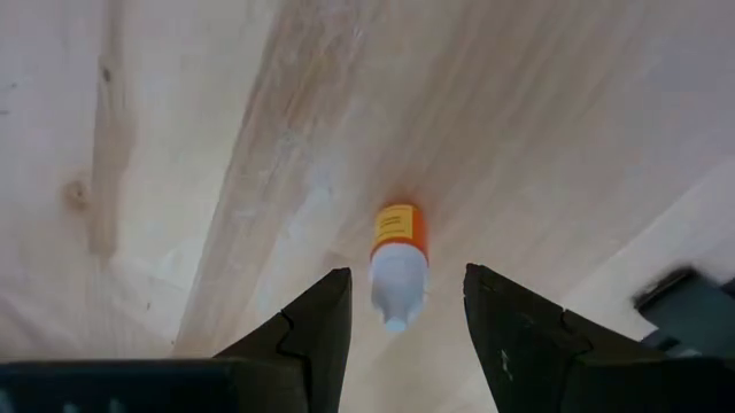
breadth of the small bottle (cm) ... 1.8
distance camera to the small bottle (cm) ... 11.5
